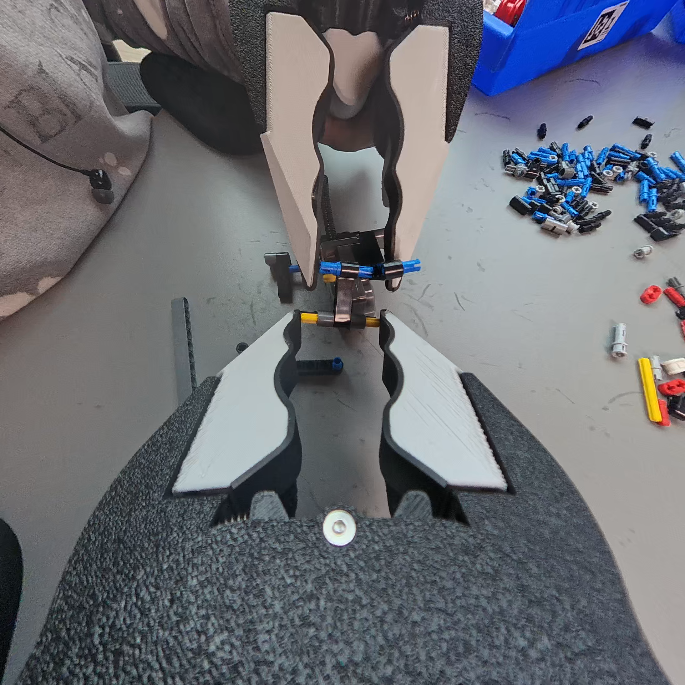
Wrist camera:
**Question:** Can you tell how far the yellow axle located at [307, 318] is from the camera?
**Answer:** 13.8 centimetres

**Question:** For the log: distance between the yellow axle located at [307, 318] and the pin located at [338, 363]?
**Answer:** 4.3 centimetres

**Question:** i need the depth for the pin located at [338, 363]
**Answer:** 17.1 centimetres

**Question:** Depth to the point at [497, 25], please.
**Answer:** 24.2 centimetres

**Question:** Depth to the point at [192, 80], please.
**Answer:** 25.7 centimetres

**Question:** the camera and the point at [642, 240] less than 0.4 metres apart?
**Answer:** yep

